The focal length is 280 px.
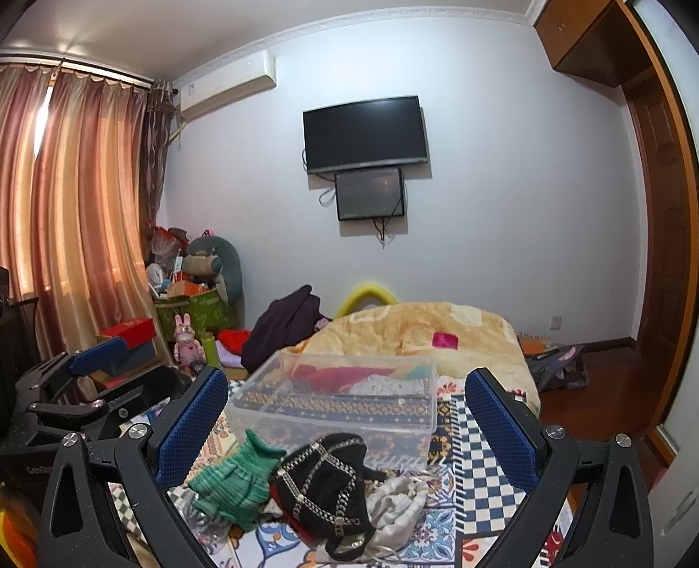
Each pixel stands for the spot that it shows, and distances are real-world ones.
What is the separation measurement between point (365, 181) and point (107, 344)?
1.59m

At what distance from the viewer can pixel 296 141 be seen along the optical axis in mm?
1698

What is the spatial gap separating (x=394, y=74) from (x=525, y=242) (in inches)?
53.66

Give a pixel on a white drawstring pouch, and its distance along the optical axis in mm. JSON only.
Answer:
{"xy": [399, 503], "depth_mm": 201}

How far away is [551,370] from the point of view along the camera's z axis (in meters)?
1.21

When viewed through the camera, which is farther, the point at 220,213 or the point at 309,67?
the point at 220,213

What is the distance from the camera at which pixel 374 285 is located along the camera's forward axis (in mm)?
1785

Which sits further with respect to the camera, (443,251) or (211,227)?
(211,227)

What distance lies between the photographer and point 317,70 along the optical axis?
5.095 ft

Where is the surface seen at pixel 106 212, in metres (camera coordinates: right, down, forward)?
(-1.646, -0.506, 1.352)

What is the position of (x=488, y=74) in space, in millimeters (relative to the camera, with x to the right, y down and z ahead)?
(919, -1389, 1319)

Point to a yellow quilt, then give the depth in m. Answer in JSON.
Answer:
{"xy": [445, 342], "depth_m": 0.848}

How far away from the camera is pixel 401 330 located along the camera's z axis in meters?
0.93

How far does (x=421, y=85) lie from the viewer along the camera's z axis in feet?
4.75

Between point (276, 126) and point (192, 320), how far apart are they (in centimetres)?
140.1

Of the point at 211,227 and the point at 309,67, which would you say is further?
the point at 211,227

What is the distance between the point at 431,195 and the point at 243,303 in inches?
59.19

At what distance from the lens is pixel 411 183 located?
5.273ft

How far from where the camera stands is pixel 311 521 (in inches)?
7.09
